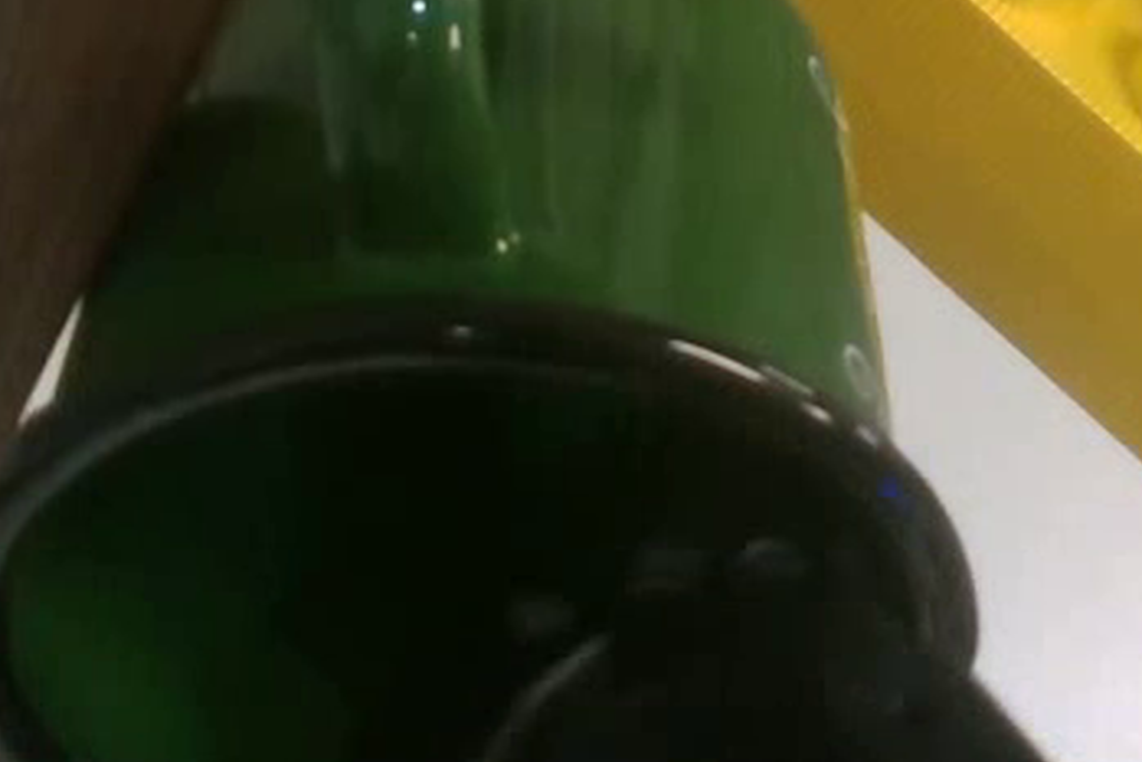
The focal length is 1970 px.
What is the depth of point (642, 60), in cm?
18.0
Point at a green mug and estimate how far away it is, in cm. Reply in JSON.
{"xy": [476, 309], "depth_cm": 15.3}
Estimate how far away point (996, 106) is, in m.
0.84
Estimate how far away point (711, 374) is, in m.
0.16
